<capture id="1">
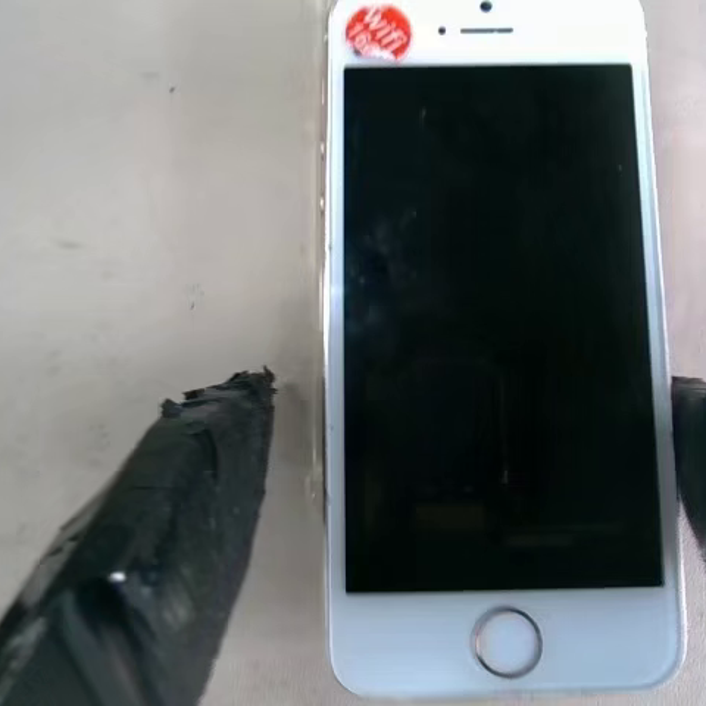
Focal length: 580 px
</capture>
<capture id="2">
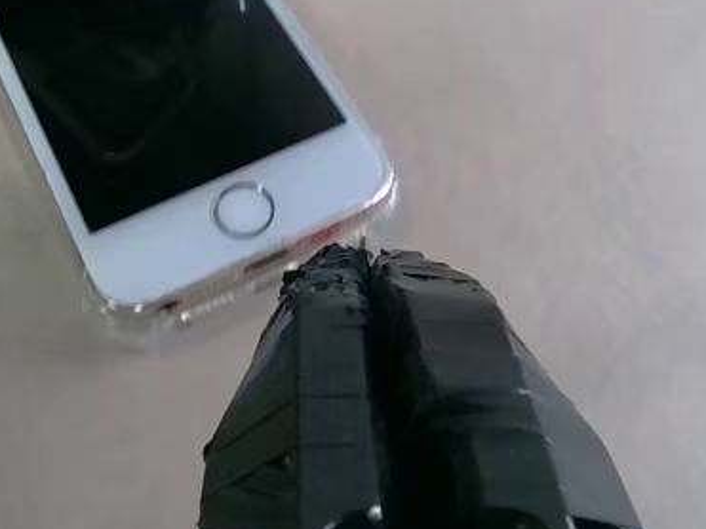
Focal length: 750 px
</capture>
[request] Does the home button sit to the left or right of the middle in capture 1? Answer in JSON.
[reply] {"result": "right"}
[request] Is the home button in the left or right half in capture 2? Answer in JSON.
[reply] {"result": "left"}
